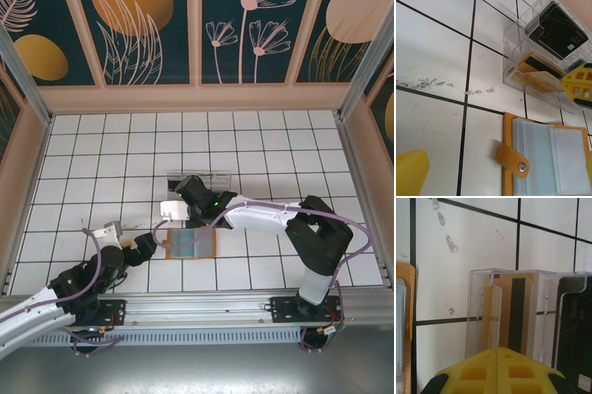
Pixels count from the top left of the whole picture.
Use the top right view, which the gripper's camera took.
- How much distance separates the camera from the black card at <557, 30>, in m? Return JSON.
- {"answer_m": 0.226}
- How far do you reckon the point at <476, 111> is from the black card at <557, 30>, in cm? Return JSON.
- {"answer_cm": 16.2}
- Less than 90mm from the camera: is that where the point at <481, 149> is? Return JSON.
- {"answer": false}
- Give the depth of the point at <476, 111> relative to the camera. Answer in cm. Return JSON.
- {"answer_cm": 19.3}
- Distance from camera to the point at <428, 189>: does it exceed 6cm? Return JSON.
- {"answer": true}
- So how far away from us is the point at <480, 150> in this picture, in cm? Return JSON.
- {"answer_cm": 17.7}
